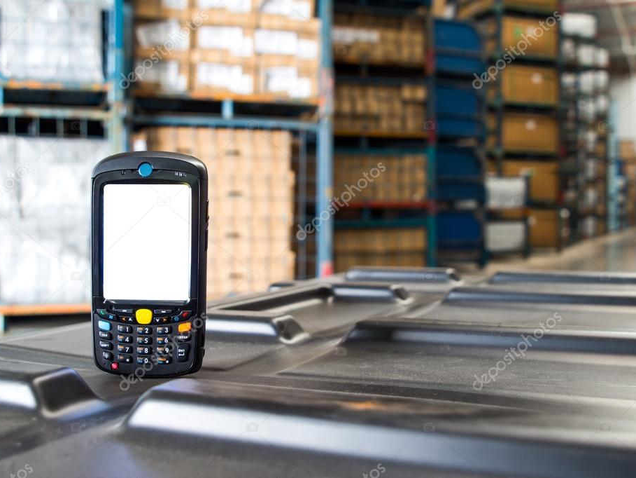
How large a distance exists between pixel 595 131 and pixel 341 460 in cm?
1584

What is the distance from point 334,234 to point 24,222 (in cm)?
302

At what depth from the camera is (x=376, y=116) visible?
6.52 m

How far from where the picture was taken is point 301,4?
15.2 feet

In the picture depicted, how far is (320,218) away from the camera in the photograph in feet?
15.8

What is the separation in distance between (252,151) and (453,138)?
4.13 metres

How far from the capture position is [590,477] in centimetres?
51

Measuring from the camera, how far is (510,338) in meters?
0.99

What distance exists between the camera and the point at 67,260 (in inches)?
163

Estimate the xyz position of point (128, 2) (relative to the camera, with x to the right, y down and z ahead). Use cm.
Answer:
(-119, -148, 425)

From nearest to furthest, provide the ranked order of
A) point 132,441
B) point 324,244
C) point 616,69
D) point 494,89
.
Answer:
point 132,441 < point 324,244 < point 494,89 < point 616,69

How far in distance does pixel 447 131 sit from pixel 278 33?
348 centimetres

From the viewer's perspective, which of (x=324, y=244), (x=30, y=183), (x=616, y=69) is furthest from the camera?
(x=616, y=69)

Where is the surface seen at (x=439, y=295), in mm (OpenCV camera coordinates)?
(287, 133, 1628)

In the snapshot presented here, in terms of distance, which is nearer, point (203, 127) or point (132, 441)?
point (132, 441)

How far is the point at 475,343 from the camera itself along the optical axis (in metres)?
1.00

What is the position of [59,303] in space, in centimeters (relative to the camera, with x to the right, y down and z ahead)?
(-161, 40, 421)

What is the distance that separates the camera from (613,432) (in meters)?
0.57

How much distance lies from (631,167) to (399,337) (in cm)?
2287

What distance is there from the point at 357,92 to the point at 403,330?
5582mm

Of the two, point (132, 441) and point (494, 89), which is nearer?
point (132, 441)

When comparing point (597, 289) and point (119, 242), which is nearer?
point (119, 242)

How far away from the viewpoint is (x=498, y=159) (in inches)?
390
